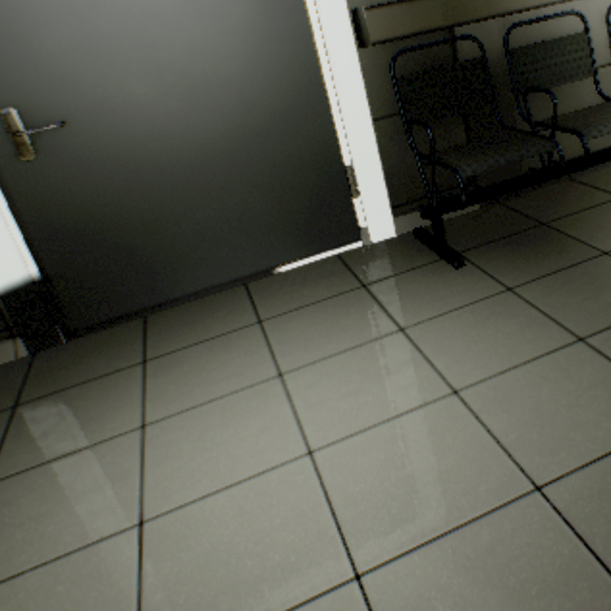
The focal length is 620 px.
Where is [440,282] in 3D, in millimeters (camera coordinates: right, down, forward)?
(622, -110, 2740)

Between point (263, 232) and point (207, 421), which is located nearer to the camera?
point (207, 421)

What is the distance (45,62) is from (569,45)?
2570 mm

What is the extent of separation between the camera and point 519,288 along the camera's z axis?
250 cm

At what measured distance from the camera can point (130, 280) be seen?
10.4 feet

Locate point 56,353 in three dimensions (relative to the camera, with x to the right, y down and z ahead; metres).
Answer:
(-1.11, 0.20, 3.15)

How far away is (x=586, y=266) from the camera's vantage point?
2.49m

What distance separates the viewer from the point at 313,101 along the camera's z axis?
3011 millimetres

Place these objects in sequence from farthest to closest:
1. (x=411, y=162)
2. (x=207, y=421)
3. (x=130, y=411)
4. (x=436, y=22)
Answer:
(x=411, y=162) → (x=436, y=22) → (x=130, y=411) → (x=207, y=421)

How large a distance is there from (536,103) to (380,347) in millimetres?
1880

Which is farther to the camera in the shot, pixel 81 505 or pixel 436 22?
pixel 436 22

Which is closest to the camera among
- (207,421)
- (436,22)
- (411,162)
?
(207,421)

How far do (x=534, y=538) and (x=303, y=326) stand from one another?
1.46 metres

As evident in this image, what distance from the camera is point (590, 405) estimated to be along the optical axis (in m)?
1.77

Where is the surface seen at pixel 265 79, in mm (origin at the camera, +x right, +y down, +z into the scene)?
(-177, -1081, 2931)

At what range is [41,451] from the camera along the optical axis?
243 cm

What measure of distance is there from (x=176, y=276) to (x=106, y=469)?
121 centimetres

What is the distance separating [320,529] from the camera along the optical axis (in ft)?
5.56

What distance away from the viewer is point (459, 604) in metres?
1.38

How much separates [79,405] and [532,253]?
79.1 inches

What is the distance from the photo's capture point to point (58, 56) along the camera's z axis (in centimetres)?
275

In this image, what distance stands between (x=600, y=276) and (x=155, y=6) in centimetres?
223

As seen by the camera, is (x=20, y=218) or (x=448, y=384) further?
(x=20, y=218)
